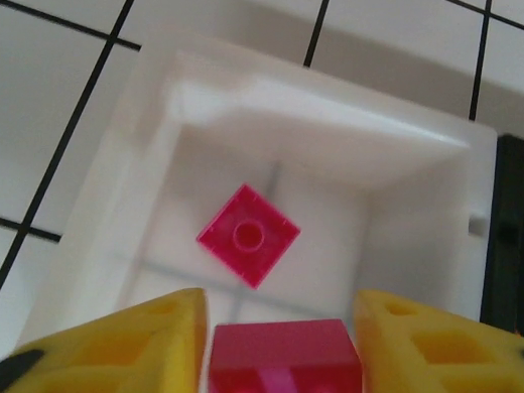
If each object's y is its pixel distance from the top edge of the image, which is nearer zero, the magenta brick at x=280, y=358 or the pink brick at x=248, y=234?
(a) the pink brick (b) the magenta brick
(a) the pink brick
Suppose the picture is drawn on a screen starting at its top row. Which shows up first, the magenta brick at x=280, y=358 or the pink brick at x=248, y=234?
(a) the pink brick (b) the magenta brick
(a) the pink brick
